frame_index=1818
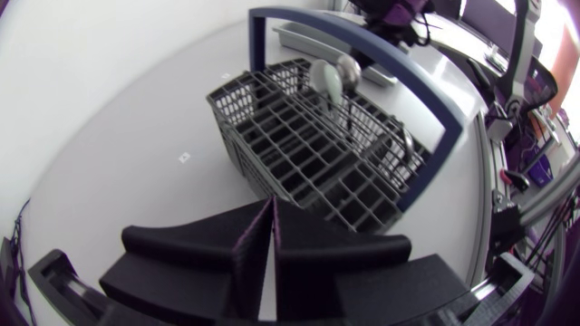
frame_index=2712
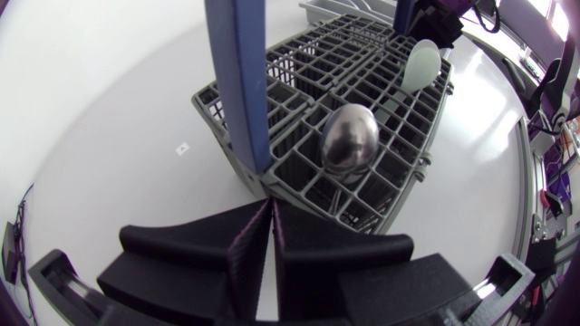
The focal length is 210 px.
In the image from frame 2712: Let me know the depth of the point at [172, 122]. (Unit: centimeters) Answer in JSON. {"estimate_cm": 29.0}
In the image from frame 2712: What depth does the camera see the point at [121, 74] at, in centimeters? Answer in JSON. {"estimate_cm": 41.1}
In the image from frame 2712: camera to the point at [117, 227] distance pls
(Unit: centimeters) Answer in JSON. {"estimate_cm": 19.8}
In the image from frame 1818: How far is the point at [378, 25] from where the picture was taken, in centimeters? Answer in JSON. {"estimate_cm": 23.3}
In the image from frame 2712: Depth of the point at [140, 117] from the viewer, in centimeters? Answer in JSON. {"estimate_cm": 30.8}
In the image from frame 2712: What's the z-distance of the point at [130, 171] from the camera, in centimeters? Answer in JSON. {"estimate_cm": 24.6}
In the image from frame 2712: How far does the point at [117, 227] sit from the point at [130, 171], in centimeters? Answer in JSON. {"estimate_cm": 8.8}
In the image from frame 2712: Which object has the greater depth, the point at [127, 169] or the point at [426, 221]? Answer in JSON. {"estimate": "point at [127, 169]"}
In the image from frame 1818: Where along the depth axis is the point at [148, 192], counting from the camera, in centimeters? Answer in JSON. {"estimate_cm": 27.3}
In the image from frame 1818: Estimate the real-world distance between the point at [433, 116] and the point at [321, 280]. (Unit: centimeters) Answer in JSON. {"estimate_cm": 49.3}
